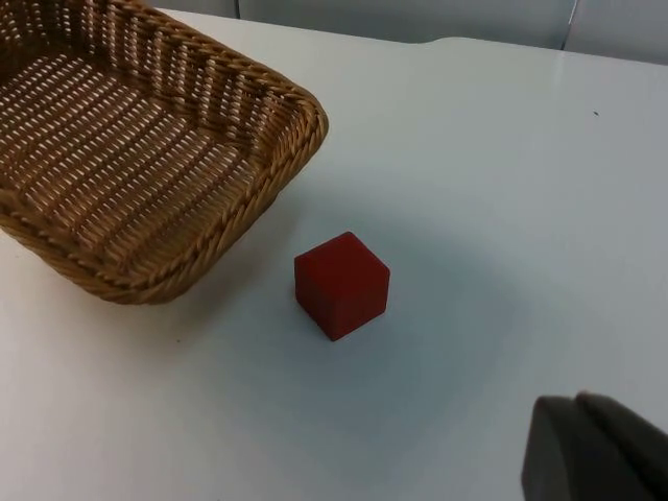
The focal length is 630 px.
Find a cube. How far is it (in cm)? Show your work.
Location: (341, 285)
Endpoints: (320, 245), (365, 324)
Size in pixels = √((365 − 320)² + (324 − 245)²) = 91 px
True size ≈ 6.9 cm
Depth = focal length × true size / size in pixels = 630 × 6.9 / 91 = 47.8 cm
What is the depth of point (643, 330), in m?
0.479
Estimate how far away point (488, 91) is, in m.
0.687
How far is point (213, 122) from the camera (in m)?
0.550
